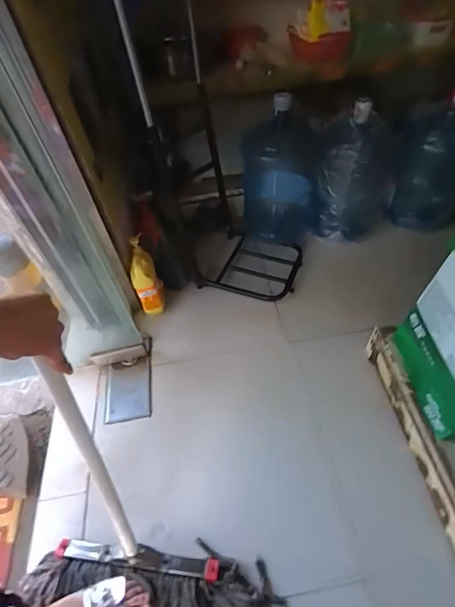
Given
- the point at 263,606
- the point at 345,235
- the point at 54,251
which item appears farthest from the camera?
the point at 345,235

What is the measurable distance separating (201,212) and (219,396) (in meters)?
0.758

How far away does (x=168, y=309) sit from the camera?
125.8 cm

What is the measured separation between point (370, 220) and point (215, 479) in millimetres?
1013

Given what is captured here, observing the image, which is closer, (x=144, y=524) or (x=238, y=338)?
(x=144, y=524)

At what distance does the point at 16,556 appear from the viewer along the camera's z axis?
939 mm

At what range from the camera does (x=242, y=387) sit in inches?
43.43

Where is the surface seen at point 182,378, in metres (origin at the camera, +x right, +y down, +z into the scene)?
(-0.146, 0.241, 1.117)

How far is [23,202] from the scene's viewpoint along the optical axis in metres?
0.864

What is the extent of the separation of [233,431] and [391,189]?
0.940 meters

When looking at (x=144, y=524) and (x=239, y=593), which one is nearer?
(x=239, y=593)

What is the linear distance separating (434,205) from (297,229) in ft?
1.681

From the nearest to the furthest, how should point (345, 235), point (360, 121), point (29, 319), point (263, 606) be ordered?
point (29, 319), point (263, 606), point (360, 121), point (345, 235)

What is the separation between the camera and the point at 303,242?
1450 mm

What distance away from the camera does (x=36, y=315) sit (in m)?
0.378

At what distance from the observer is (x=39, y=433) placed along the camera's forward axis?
114.0 cm

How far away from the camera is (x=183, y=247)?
1.407m

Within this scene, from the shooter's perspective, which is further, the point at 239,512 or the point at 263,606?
the point at 239,512

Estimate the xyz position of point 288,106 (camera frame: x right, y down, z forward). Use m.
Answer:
(0.191, -0.614, 1.077)

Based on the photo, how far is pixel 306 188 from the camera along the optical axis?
4.165 feet

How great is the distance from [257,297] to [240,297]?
0.059 meters

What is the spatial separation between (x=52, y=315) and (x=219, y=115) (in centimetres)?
112.6

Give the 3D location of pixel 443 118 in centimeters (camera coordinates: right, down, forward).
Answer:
(75.9, -65.0, 120.5)
